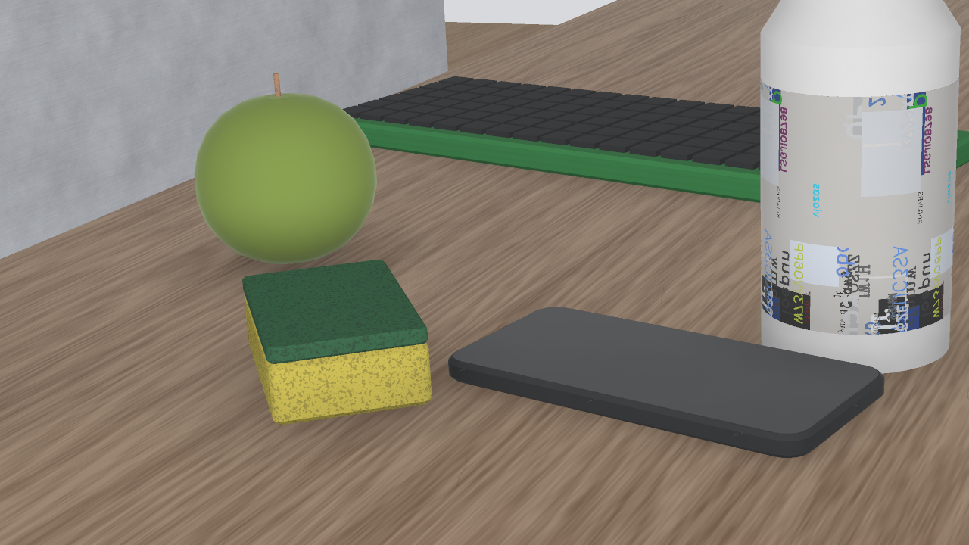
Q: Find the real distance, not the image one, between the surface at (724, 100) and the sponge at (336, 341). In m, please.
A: 0.520 metres
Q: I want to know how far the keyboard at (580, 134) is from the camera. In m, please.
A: 0.882 metres
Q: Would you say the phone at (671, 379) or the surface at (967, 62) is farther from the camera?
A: the surface at (967, 62)
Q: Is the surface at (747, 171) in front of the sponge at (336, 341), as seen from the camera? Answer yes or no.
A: no
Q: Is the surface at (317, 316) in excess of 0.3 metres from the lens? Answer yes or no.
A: yes
